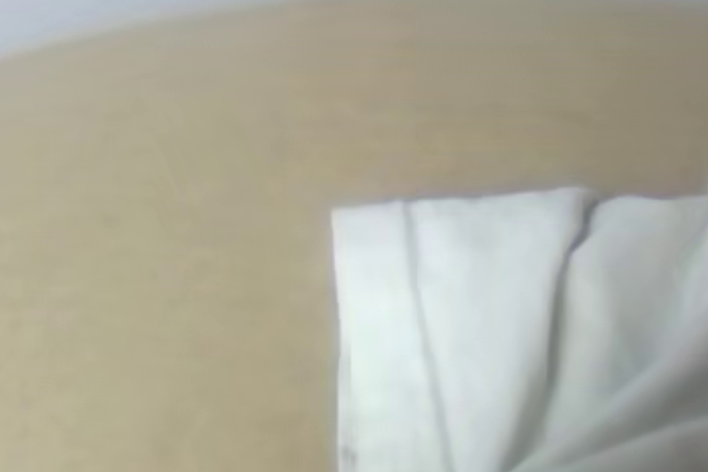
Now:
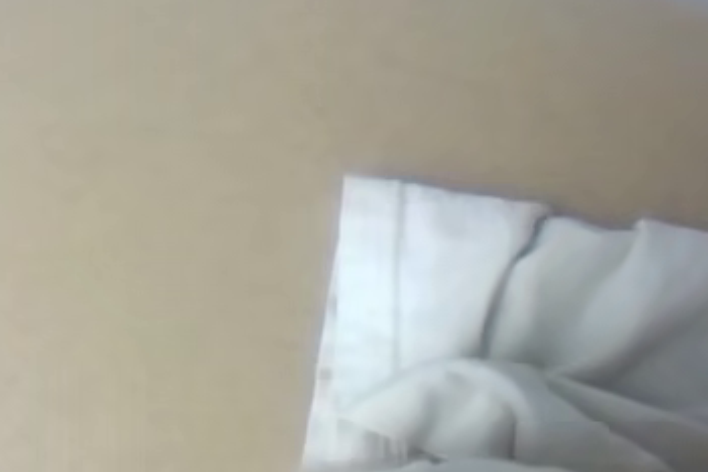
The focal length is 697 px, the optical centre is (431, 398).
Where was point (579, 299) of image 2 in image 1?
[668, 277]
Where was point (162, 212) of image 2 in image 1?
[127, 296]
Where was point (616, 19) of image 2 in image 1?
[611, 27]
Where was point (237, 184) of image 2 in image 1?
[212, 251]
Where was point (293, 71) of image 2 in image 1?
[266, 132]
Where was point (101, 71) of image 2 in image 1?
[57, 173]
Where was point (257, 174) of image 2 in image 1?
[236, 237]
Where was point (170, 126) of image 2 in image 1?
[132, 208]
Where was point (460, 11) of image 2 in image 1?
[443, 47]
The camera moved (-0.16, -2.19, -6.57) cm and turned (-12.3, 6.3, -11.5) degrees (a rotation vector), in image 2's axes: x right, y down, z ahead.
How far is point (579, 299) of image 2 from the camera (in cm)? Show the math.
In image 1: (668, 277)
Lens distortion: too large to triangulate
Depth by eye ≈ 23.5 cm
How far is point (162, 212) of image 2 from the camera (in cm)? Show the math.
In image 1: (127, 296)
Lens distortion: too large to triangulate
Depth by eye ≈ 24.0 cm
